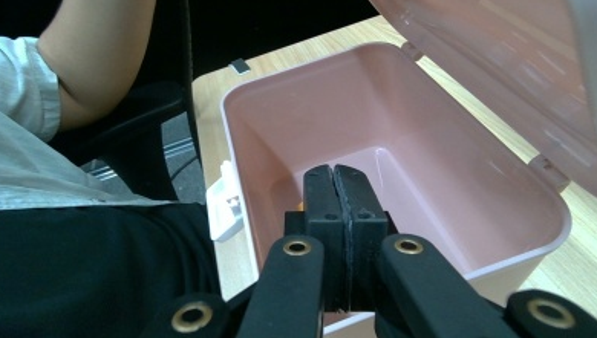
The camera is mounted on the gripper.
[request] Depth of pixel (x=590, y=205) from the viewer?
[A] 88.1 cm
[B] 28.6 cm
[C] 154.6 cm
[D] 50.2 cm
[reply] B
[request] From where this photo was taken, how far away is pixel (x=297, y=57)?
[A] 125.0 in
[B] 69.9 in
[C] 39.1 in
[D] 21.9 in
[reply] D
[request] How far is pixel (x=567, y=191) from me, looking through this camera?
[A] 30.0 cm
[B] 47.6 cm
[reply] A
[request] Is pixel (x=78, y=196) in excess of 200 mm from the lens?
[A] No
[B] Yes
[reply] B
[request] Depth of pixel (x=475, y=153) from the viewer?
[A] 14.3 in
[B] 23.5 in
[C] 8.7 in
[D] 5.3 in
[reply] C
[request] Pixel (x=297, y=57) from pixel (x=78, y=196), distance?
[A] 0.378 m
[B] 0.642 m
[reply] A
